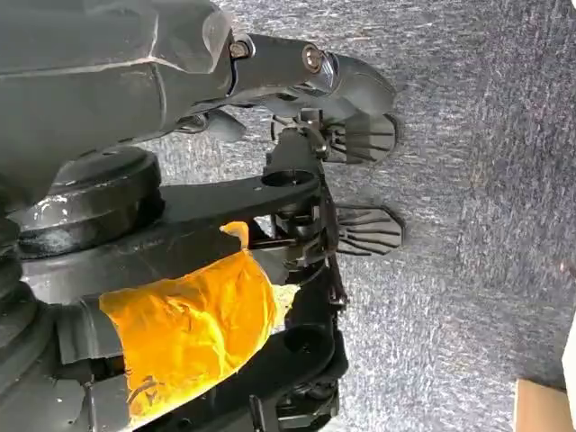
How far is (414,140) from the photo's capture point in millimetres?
670

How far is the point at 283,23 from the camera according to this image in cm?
71.3

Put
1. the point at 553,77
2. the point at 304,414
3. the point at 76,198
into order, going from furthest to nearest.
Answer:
the point at 553,77 > the point at 304,414 > the point at 76,198

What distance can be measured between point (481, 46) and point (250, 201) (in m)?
0.480

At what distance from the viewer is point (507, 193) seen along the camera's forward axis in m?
0.627

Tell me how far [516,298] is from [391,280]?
231mm

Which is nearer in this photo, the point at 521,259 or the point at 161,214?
the point at 161,214

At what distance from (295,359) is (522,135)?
1.584 feet

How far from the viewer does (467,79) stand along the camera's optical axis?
0.591 m

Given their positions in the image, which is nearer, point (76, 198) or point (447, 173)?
point (76, 198)

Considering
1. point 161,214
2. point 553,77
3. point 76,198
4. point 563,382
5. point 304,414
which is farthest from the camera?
point 563,382

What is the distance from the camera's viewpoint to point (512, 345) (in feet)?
2.405

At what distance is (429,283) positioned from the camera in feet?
2.514

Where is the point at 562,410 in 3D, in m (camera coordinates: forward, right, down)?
(0.673, 0.493, 0.351)

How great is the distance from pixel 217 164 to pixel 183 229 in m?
0.699

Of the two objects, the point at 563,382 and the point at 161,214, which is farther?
the point at 563,382

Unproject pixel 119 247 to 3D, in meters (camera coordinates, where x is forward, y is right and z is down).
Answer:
(0.242, -0.105, 0.019)

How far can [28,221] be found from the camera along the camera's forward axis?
20.9 centimetres

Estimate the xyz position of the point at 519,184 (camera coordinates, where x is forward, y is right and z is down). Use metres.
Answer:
(0.611, 0.374, -0.052)

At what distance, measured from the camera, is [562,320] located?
2.190 ft

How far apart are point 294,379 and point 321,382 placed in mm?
36

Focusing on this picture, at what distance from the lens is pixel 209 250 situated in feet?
0.896

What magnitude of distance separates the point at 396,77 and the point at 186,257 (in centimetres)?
52.5
